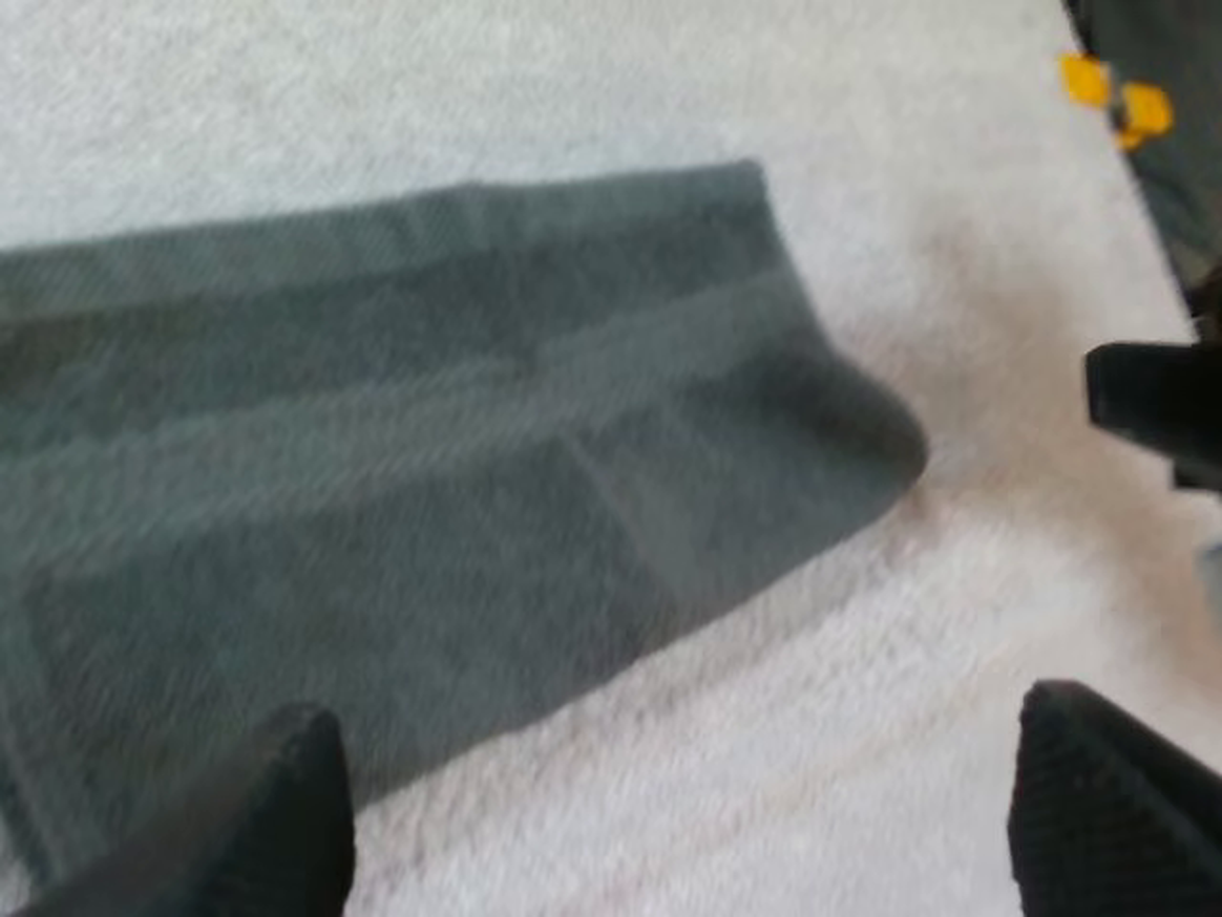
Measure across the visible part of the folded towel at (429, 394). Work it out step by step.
Physical size ~ 14.1 cm
Opposite edges: (403, 202), (478, 742)
Size in pixels = sqrt((478 - 403)**2 + (742 - 202)**2) = 545 px
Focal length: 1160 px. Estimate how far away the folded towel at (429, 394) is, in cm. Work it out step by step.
Distance = focal length * physical size / size in pixels = 1160 * 14.1 / 545 = 30.0 cm
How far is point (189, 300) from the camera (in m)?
0.27
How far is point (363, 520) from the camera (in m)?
0.28
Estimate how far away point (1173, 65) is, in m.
1.02
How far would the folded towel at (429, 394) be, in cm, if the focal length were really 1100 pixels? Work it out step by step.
Distance = focal length * physical size / size in pixels = 1100 * 14.1 / 545 = 28.5 cm
